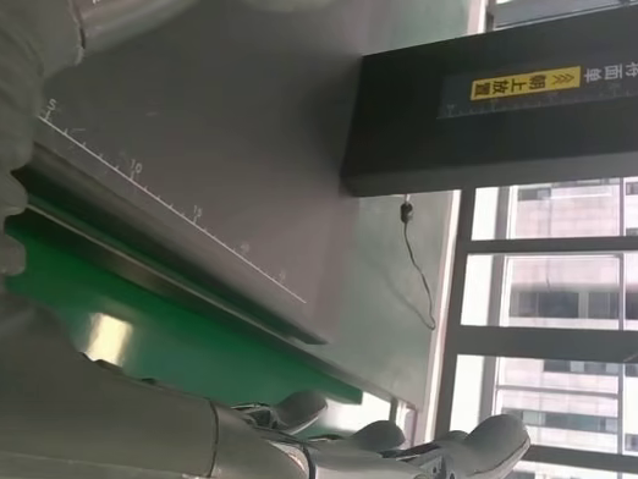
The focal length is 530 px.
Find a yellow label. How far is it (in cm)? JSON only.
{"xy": [546, 80], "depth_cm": 43.8}
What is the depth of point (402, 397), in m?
0.73
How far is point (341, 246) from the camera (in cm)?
49.2
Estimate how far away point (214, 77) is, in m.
0.33
